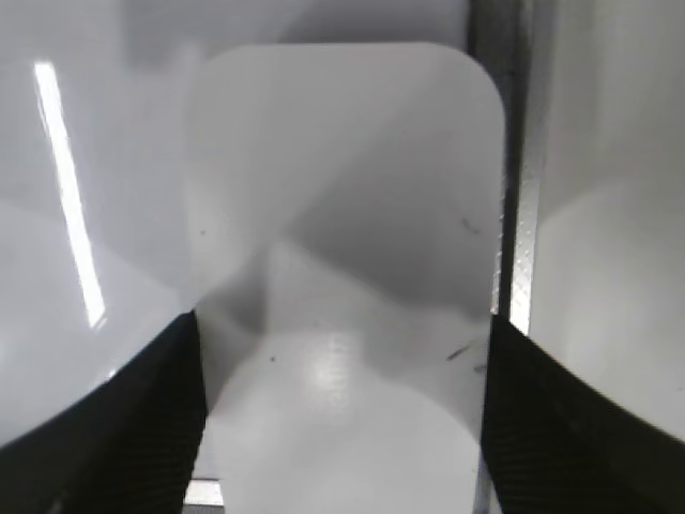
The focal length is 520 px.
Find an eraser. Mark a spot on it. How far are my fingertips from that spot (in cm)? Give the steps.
Where the fingertips would meet: at (340, 347), depth ≈ 12.1 cm
Eraser: at (343, 258), depth ≈ 10.6 cm
Forward = object depth - fingertip depth = 10.6 - 12.1 = -1.5 cm
Right of the fingertips ≈ 0.1 cm
Down from the fingertips ≈ -2.1 cm
Straight-line distance = √(forward² + right² + down²) = √((-1.5)² + 0.1² + (-2.1)²) = 2.6 cm
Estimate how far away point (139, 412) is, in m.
0.079
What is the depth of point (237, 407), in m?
0.116
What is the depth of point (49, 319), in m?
0.170
